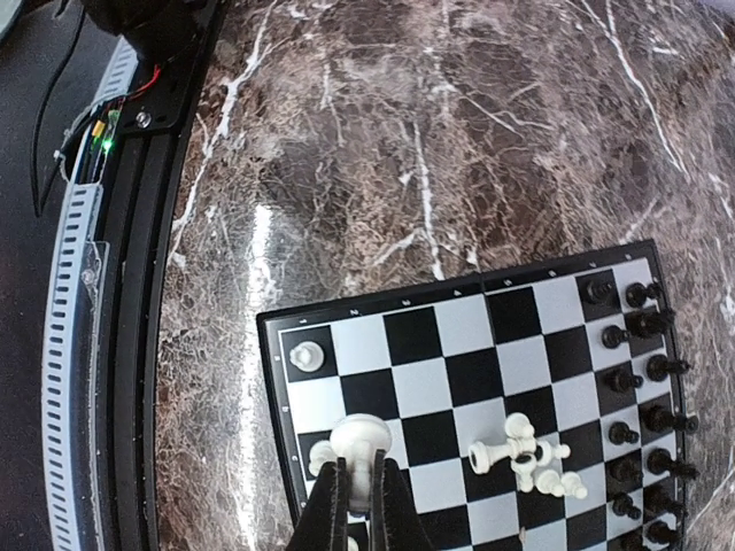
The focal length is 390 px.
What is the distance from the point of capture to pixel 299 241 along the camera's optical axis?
265mm

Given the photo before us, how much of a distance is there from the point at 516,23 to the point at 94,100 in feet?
1.359

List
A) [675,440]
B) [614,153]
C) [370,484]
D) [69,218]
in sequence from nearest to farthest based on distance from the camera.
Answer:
1. [370,484]
2. [675,440]
3. [614,153]
4. [69,218]

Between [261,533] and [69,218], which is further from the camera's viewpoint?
[69,218]

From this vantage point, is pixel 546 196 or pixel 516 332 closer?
pixel 516 332

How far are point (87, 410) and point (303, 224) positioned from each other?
0.228m

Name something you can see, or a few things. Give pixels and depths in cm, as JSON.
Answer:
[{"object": "board", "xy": [459, 379], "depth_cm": 22.3}]

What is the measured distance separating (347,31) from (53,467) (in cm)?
46.1

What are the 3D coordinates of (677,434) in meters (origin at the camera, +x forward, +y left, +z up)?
(0.200, -0.228, -0.113)

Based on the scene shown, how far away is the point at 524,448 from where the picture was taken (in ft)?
0.662

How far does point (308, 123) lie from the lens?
282 mm

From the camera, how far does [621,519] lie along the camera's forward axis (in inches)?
7.60

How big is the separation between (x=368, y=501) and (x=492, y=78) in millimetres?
307

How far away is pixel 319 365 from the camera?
228mm

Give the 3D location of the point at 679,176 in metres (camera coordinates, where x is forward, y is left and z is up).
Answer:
(0.251, -0.275, 0.086)

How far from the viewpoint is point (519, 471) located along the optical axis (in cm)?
19.8

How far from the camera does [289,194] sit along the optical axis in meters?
0.272

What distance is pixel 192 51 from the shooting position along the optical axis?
0.295 metres
